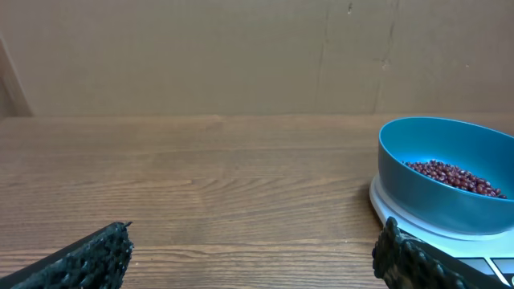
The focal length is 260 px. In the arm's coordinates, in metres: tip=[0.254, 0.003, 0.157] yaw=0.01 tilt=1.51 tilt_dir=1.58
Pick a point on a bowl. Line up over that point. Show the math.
Bowl: at (454, 141)
Where the gripper would land: below the picture
Gap right in the picture ≈ 0.263 m
Gap up in the picture ≈ 0.237 m
Picture right, in the arm's axes = (cos(yaw), sin(yaw)) = (cos(0.01), sin(0.01)) = (1.000, 0.010)
Picture up, in the arm's axes = (-sin(yaw), cos(yaw)) = (-0.010, 1.000)
Move = gap right · picture right + gap up · picture up = 0.263 · (1.000, 0.010) + 0.237 · (-0.010, 1.000) = (0.261, 0.240) m
Goal = tip + move = (0.254, 0.003) + (0.261, 0.240) = (0.515, 0.243) m
Distance to move = √(0.261² + 0.240²) = 0.355 m
Lined up already (within 0.02 m)? 0.355 ≥ 0.02, so no
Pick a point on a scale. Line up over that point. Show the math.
Scale: at (484, 251)
Where the gripper would land: below the picture
Gap right in the picture ≈ 0.235 m
Gap up in the picture ≈ 0.112 m
Picture right, in the arm's axes = (cos(yaw), sin(yaw)) = (cos(0.01), sin(0.01)) = (1.000, 0.010)
Picture up, in the arm's axes = (-sin(yaw), cos(yaw)) = (-0.010, 1.000)
Move = gap right · picture right + gap up · picture up = 0.235 · (1.000, 0.010) + 0.112 · (-0.010, 1.000) = (0.234, 0.114) m
Goal = tip + move = (0.254, 0.003) + (0.234, 0.114) = (0.488, 0.117) m
Distance to move = √(0.234² + 0.114²) = 0.260 m
Lined up already (within 0.02 m)? 0.260 ≥ 0.02, so no
